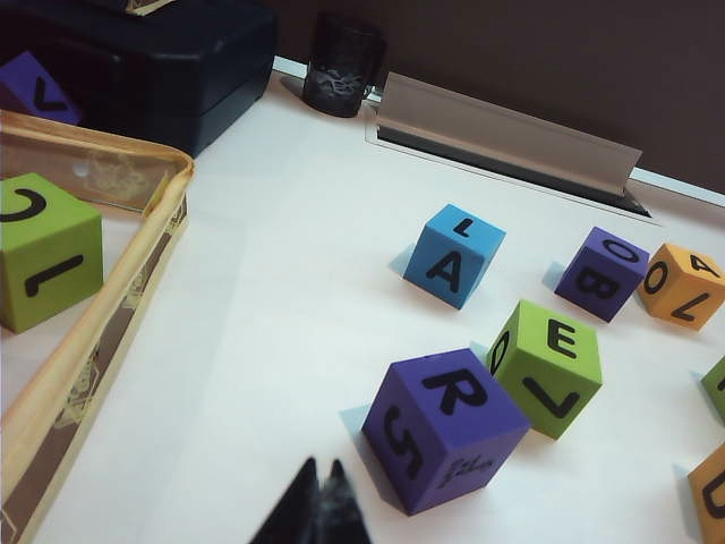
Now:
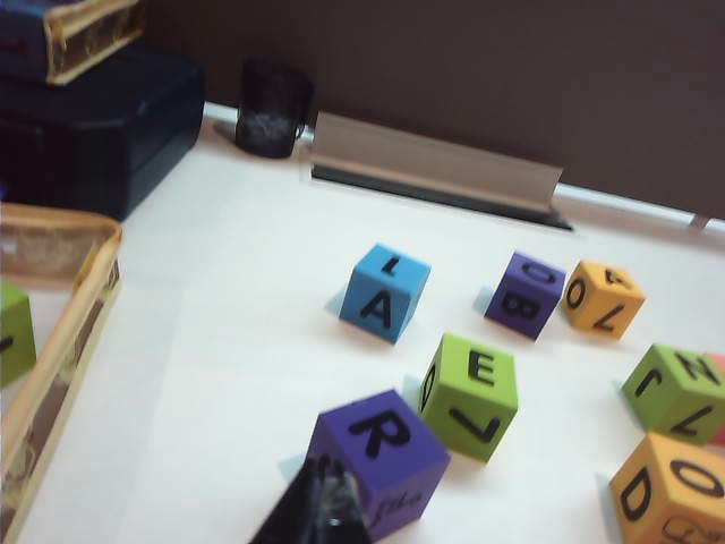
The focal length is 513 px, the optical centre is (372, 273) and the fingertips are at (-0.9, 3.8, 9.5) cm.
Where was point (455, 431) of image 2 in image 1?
[529, 401]
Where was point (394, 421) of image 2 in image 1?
[470, 380]
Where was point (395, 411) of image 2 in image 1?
[471, 370]
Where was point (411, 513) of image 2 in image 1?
[479, 480]
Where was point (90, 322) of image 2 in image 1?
[157, 252]
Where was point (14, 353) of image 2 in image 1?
[83, 271]
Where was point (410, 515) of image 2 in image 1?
[478, 481]
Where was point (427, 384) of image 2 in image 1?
[497, 352]
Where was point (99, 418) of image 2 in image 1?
[161, 348]
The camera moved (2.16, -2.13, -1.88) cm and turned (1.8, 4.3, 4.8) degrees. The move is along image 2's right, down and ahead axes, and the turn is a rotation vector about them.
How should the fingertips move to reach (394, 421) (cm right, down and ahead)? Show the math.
Match in image 1: (470, 380)
Lens distortion: small
Without the rotation = (470, 380) rotated by (-1.8, -4.3, -4.8) degrees = (440, 389)
Disparity in x = 440 - 394 = 46 px
Pixels from centre = 440 - 372 = 68 px
Depth = (focal length * move right - pixels from centre * move ahead) / disparity = (513 * 2.16 - 68 * (-1.88)) / 46 = (1108.08 - (-127.84)) / 46 = 1235.92 / 46 = 26.9 cm
Right of the camera = (x - centre x) * depth / focal length = (394 - 372) * 26.9 / 513 = 1.2 cm
Down from the camera = (y - centre y) * depth / focal length = (421 - 273) * 26.9 / 513 = 7.8 cm
From the fingertips = (right, down, depth) - fingertips = (1.2, 7.8, 26.9) - (-0.9, 3.8, 9.5) = (2.1, 4.0, 17.4) cm
Between the fingers? no
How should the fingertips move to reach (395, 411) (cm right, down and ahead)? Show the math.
Match in image 1: (471, 370)
Lens distortion: small
Without the rotation = (471, 370) rotated by (-1.8, -4.3, -4.8) degrees = (440, 379)
Disparity in x = 440 - 395 = 45 px
Pixels from centre = 440 - 372 = 68 px
Depth = (focal length * move right - pixels from centre * move ahead) / disparity = (513 * 2.16 - 68 * (-1.88)) / 45 = (1108.08 - (-127.84)) / 45 = 1235.92 / 45 = 27.5 cm
Right of the camera = (x - centre x) * depth / focal length = (395 - 372) * 27.5 / 513 = 1.2 cm
Down from the camera = (y - centre y) * depth / focal length = (411 - 273) * 27.5 / 513 = 7.4 cm
From the fingertips = (right, down, depth) - fingertips = (1.2, 7.4, 27.5) - (-0.9, 3.8, 9.5) = (2.1, 3.6, 18.0) cm
Between the fingers? no
